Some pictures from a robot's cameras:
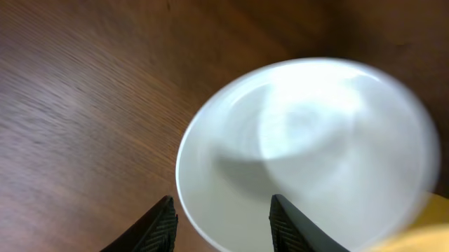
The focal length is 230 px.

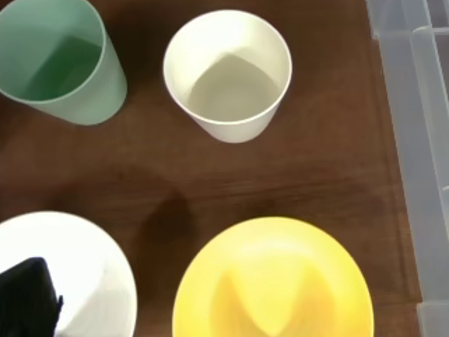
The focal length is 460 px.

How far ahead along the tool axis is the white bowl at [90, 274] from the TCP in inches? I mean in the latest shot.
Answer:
6.2
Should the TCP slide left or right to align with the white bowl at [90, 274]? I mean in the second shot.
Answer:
left
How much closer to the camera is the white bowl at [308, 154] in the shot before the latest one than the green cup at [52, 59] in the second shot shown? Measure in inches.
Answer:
7.3
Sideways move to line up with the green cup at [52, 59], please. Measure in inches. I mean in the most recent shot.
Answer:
left: 6.6
